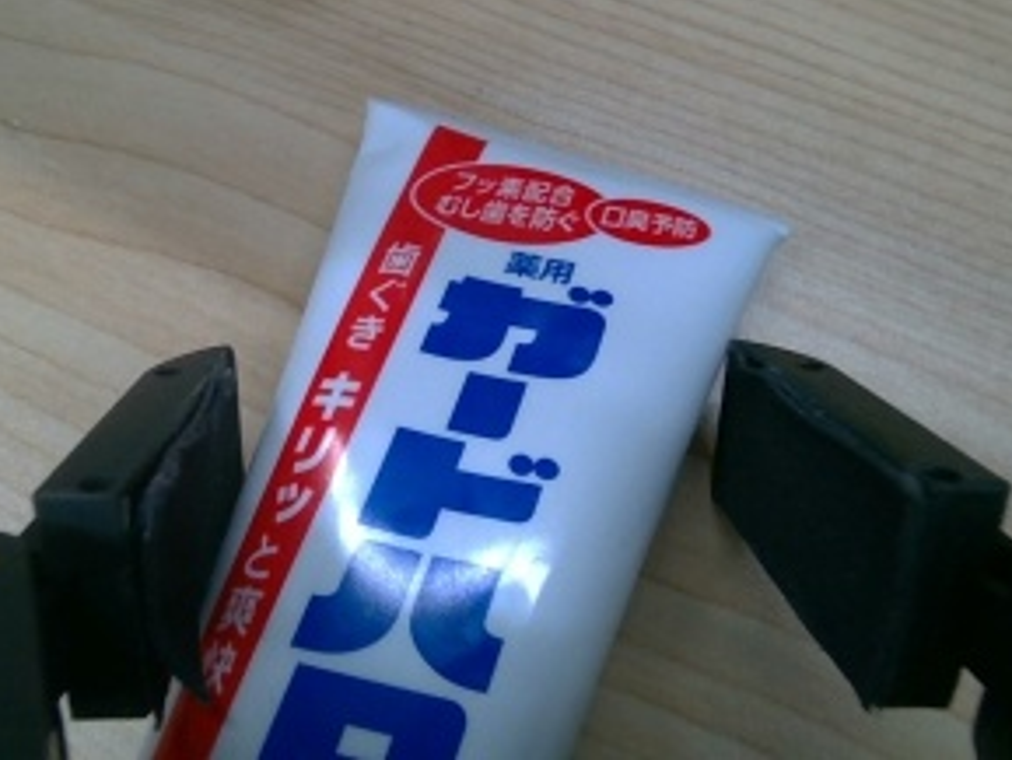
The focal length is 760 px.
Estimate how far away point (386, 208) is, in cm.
10.4
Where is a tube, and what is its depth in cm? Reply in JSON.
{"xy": [502, 355], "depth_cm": 9.5}
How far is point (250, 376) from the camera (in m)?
0.114
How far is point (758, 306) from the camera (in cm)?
11.2
